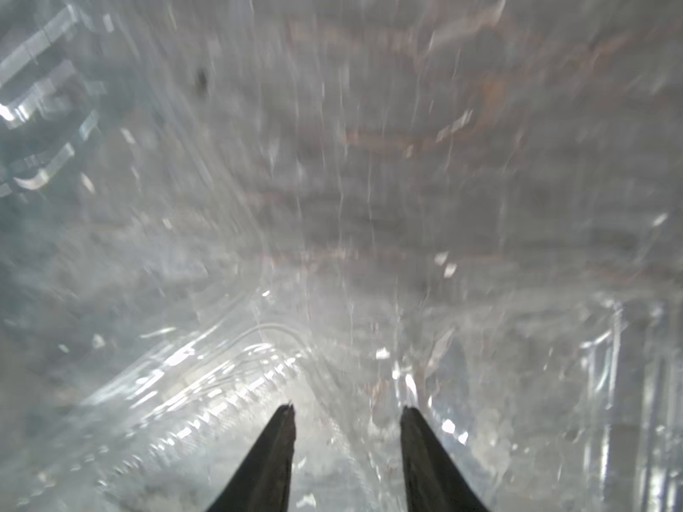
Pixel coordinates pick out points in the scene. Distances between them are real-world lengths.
pixel <205, 454> ↔ pixel <490, 109> distance ... 20.6 cm
estimated depth of pixel <300, 292> ... 13.6 cm
range pixel <522, 84> to pixel <613, 18> ... 4.5 cm
pixel <522, 84> distance from viewpoint ... 12.2 cm
sensor-to-pixel <624, 71> distance ... 12.2 cm
foreground pick, pixel <167, 205> vs pixel <205, 454> ... Pixel <167, 205>
real distance pixel <167, 205> to pixel <624, 71> ... 20.8 cm
